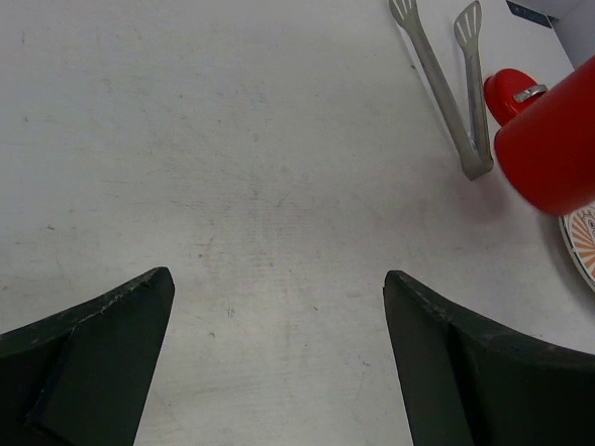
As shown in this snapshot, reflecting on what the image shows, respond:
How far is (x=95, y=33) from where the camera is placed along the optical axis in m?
0.316

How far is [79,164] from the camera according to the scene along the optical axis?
269 millimetres

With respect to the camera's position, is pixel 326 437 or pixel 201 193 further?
pixel 201 193

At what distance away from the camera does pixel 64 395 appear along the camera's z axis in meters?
0.079

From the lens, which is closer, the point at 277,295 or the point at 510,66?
the point at 277,295

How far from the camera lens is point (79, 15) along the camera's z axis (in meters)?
0.317

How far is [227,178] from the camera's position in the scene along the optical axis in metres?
0.314

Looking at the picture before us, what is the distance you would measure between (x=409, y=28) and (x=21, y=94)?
432mm

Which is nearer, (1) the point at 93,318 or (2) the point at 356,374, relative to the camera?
(1) the point at 93,318

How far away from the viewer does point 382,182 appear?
38.4 centimetres

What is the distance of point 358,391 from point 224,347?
0.105 m

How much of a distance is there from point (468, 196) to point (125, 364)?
40.2cm

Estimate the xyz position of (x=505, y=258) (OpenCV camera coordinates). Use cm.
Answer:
(21.7, 3.8, 41.4)

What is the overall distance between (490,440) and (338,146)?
32.8cm

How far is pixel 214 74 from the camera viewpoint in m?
0.351

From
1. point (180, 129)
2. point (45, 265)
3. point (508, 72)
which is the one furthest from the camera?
point (508, 72)

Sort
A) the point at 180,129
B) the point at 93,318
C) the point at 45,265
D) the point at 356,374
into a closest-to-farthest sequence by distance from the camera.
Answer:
1. the point at 93,318
2. the point at 45,265
3. the point at 356,374
4. the point at 180,129

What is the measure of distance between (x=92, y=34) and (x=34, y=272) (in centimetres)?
19.9

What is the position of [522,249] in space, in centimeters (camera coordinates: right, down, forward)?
(24.5, 2.9, 43.2)

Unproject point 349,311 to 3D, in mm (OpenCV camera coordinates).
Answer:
(41, 70, 312)

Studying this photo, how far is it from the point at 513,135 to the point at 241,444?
336 millimetres

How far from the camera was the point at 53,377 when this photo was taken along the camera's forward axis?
0.075 meters

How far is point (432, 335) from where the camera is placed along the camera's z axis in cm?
9.7
